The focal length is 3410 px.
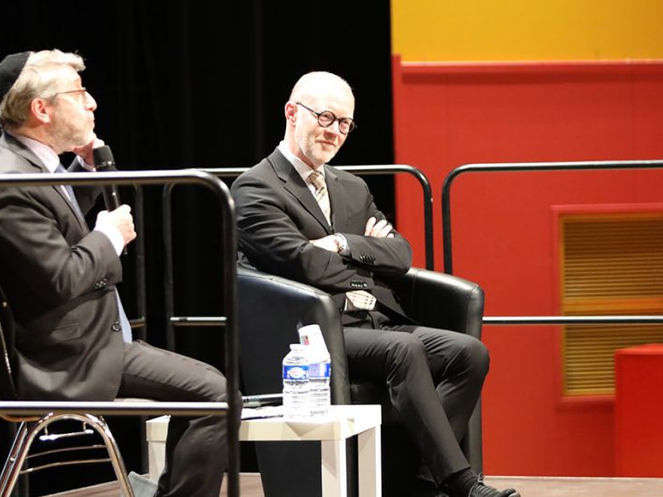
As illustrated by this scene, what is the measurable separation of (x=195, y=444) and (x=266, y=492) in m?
1.51

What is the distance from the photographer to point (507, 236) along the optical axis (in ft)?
39.4

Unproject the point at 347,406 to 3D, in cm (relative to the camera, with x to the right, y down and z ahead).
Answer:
(4, 35, 763)

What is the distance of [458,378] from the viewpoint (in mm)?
8116

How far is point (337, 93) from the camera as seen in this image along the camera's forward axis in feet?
26.8

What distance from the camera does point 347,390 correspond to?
777 centimetres

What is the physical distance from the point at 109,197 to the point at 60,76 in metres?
0.40

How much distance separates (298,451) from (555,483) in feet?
5.18

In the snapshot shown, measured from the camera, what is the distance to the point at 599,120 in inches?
469

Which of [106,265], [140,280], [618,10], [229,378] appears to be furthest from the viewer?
[618,10]

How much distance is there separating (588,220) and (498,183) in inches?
13.5

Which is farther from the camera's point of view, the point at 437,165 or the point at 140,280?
the point at 437,165

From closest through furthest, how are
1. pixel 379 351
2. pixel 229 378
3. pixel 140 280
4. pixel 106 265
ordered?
1. pixel 229 378
2. pixel 106 265
3. pixel 379 351
4. pixel 140 280

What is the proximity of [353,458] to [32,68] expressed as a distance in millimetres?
1624

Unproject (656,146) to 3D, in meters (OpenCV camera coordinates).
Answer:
(1.14, -0.36, 11.93)

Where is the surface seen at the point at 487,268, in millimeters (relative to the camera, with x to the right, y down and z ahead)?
(550, 72, 12022)

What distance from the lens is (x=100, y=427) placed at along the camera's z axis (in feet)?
21.7

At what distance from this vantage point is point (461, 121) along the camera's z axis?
12.0 meters

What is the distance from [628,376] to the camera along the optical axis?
11364 millimetres

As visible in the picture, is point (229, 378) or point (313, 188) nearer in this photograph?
point (229, 378)

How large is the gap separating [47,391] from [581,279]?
19.3 feet

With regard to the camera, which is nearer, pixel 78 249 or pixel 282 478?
pixel 78 249

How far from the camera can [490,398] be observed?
12.0 m
